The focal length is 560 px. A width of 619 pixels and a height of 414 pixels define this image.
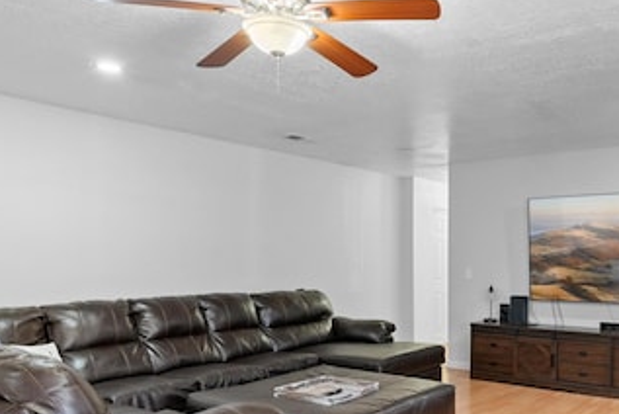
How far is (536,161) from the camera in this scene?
5.85 meters

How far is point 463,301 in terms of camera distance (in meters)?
6.37

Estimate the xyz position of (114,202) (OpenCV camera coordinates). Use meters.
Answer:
(-1.53, -0.01, 5.03)

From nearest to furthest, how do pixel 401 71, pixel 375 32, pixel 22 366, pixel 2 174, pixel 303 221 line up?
pixel 22 366, pixel 375 32, pixel 401 71, pixel 2 174, pixel 303 221

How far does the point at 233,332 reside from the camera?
4988 mm

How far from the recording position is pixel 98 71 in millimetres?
3874

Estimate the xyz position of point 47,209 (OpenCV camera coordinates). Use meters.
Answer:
(-1.88, 0.06, 4.69)

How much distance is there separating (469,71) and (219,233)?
3.15m

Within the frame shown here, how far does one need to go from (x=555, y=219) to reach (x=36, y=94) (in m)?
4.66

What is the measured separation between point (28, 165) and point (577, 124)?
14.0 ft

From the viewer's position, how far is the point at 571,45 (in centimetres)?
286

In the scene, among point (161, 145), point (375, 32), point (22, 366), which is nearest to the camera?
point (22, 366)

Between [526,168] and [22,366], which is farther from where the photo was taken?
[526,168]

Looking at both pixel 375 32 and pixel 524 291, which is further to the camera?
pixel 524 291

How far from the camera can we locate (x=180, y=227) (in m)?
5.40

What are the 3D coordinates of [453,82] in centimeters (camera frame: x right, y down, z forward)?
(95, -80, 358)

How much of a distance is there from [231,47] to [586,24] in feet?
5.49

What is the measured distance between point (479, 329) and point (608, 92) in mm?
2998

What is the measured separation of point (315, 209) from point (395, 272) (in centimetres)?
173

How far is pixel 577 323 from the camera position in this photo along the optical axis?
17.6 feet

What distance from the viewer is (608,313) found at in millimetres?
5138

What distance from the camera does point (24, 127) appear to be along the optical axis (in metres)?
4.63

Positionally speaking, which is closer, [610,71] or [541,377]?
[610,71]
